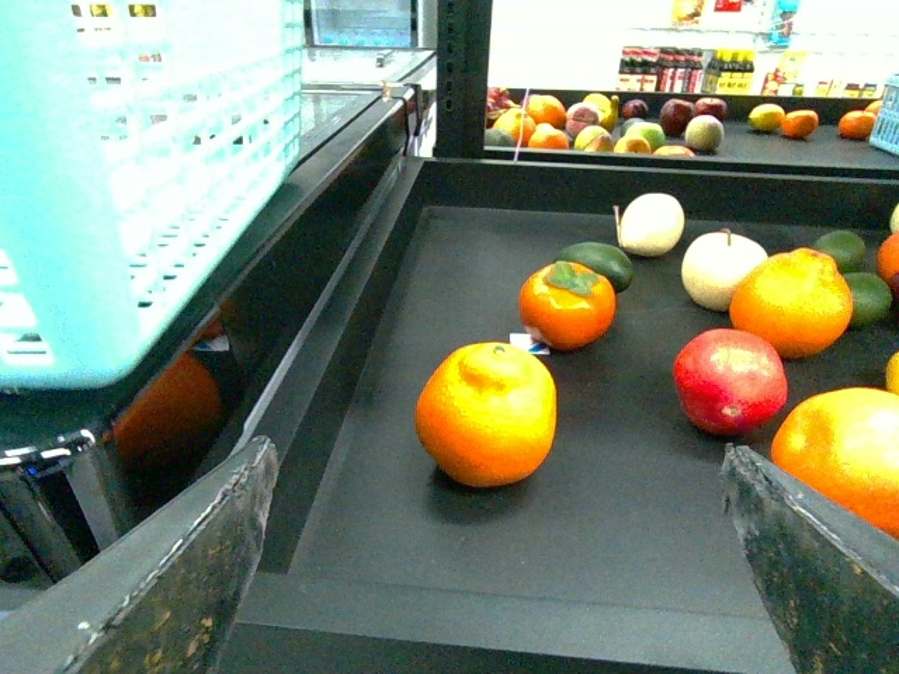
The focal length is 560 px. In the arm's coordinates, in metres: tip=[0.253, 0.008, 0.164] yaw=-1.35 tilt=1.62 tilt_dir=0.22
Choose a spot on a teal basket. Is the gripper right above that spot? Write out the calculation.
Teal basket: at (142, 183)
Going straight down, the gripper lands: below the picture
Error right in the picture ~ -0.127 m
Error up in the picture ~ 0.140 m
Picture right, in the arm's axes = (cos(yaw), sin(yaw)) = (cos(-1.35), sin(-1.35)) = (0.219, -0.976)
Picture up, in the arm's axes = (-sin(yaw), cos(yaw)) = (0.976, 0.219)
Move = error right * picture right + error up * picture up = -0.127 * (0.219, -0.976) + 0.140 * (0.976, 0.219) = (0.109, 0.155) m
Goal = tip + move = (0.253, 0.008) + (0.109, 0.155) = (0.362, 0.163) m
Length of the move = sqrt(0.109**2 + 0.155**2) = 0.189 m
Lined up (within 0.02 m)? 0.189 >= 0.02, so no
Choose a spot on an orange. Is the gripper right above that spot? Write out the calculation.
Orange: at (488, 412)
Going straight down, the gripper lands: below the picture
Error right in the picture ~ 0.022 m
Error up in the picture ~ 0.227 m
Picture right, in the arm's axes = (cos(yaw), sin(yaw)) = (cos(-1.35), sin(-1.35)) = (0.219, -0.976)
Picture up, in the arm's axes = (-sin(yaw), cos(yaw)) = (0.976, 0.219)
Move = error right * picture right + error up * picture up = 0.022 * (0.219, -0.976) + 0.227 * (0.976, 0.219) = (0.226, 0.028) m
Goal = tip + move = (0.253, 0.008) + (0.226, 0.028) = (0.479, 0.036) m
Length of the move = sqrt(0.226**2 + 0.028**2) = 0.228 m
Lined up (within 0.02 m)? 0.228 >= 0.02, so no
